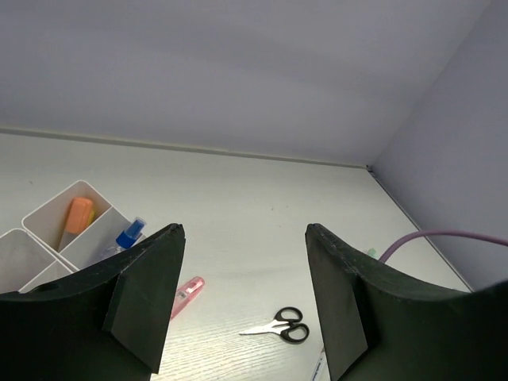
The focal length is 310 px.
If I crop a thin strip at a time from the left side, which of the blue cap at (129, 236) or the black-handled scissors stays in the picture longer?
The black-handled scissors
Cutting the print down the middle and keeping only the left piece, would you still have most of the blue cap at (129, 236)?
Yes
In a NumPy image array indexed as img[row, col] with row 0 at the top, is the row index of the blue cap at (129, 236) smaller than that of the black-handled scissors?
Yes
